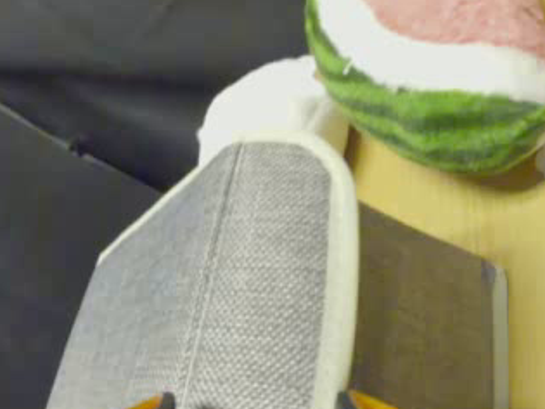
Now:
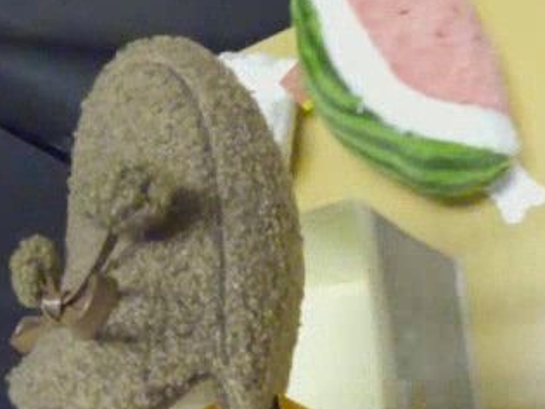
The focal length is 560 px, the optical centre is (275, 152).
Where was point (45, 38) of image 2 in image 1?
[146, 77]
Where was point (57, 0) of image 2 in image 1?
[151, 35]
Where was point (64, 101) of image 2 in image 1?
[175, 141]
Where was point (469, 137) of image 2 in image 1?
[477, 84]
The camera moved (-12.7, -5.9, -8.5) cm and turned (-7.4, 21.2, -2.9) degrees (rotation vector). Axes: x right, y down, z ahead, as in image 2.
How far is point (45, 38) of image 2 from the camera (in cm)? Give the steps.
In image 1: (146, 77)
Lens distortion: too large to triangulate
Depth ~ 78.5 cm
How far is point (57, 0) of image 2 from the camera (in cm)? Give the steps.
In image 1: (151, 35)
Lens distortion: too large to triangulate
Depth ~ 72.6 cm
